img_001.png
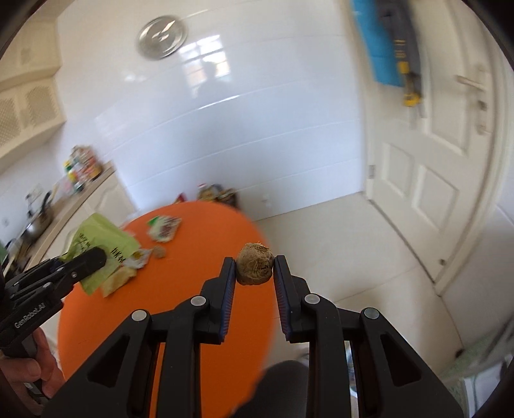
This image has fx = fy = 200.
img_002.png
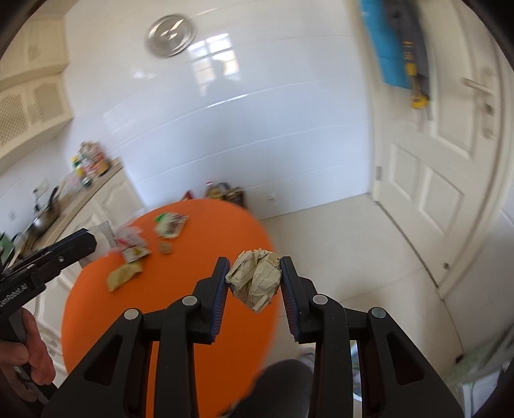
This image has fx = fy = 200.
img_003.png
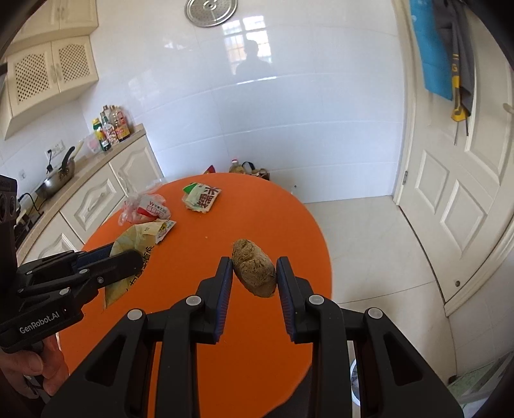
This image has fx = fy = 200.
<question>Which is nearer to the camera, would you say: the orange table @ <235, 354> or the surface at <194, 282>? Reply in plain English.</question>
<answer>the orange table @ <235, 354></answer>
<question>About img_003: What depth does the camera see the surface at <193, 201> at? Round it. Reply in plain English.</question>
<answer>About 40 centimeters from the camera.</answer>
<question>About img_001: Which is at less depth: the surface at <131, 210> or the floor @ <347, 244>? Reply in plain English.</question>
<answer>It's the floor @ <347, 244>.</answer>
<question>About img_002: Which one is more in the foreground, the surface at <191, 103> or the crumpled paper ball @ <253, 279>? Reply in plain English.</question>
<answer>That's the crumpled paper ball @ <253, 279>.</answer>
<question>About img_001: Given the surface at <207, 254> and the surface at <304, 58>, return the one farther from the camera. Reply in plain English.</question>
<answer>The surface at <304, 58> is the more distant one.</answer>
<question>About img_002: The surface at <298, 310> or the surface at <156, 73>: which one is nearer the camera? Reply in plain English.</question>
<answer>It looks like the surface at <298, 310> is nearer.</answer>
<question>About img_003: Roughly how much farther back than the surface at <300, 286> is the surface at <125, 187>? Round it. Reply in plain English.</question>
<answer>Depth difference is 92 centimeters.</answer>
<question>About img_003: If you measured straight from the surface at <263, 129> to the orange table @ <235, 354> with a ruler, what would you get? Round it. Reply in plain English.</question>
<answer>Estimated: 117 centimeters.</answer>
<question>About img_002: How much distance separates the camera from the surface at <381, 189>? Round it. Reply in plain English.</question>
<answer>I'd estimate 122 centimeters.</answer>
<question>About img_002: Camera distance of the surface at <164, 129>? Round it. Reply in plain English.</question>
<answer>110 centimeters.</answer>
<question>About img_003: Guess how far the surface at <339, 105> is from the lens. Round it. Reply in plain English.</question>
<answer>It's about 97 centimeters away.</answer>
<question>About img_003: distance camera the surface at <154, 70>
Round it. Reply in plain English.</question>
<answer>I'd estimate 89 centimeters.</answer>
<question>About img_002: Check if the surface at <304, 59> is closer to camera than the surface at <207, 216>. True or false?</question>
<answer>False</answer>
